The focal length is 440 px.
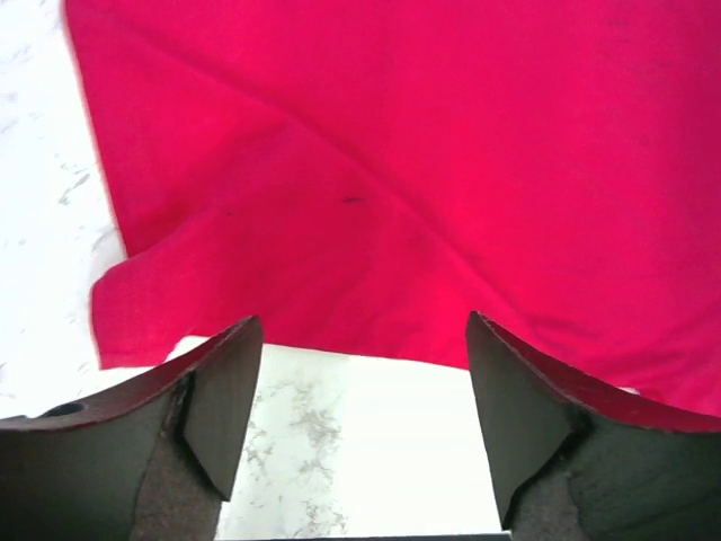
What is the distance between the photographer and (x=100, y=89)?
0.24m

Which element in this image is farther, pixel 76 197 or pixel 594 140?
pixel 594 140

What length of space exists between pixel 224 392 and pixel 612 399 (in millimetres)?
87

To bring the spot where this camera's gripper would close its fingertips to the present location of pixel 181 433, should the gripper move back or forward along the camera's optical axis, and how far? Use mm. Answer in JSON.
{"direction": "back", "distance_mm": 63}

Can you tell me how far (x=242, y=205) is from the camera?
0.864ft

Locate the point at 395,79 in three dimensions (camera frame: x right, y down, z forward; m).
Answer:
(0.019, -0.129, 0.293)

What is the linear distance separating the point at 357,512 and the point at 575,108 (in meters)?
0.34

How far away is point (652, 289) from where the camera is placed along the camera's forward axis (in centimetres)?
36.6

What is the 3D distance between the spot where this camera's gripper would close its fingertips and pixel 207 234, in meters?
0.14

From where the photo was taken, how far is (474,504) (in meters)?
0.33

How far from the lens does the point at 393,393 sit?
12.01 inches

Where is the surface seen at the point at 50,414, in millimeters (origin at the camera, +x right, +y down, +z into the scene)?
(-53, 24, 73)

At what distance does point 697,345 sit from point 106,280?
46.0 centimetres

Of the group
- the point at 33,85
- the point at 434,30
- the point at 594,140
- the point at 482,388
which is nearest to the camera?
the point at 482,388

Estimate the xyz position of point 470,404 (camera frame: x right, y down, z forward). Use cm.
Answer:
(7.6, 9.7, 32.3)

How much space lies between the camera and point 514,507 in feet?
0.34

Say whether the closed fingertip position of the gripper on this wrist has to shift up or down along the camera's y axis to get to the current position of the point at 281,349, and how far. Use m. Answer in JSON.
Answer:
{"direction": "down", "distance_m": 0.031}

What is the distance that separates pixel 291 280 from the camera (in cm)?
27.8

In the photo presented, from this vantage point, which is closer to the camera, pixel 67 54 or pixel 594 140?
pixel 67 54

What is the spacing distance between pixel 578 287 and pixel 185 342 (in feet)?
0.95

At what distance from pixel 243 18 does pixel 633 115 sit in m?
0.30

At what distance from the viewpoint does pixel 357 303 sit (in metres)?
0.29

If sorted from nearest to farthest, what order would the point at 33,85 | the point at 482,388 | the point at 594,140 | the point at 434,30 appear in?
the point at 482,388
the point at 33,85
the point at 434,30
the point at 594,140

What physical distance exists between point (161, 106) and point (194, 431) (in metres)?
0.22

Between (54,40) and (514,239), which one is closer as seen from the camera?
(54,40)

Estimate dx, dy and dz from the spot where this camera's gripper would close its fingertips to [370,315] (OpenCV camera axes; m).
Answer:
(0.004, 0.010, 0.145)

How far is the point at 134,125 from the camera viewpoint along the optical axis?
0.813 ft
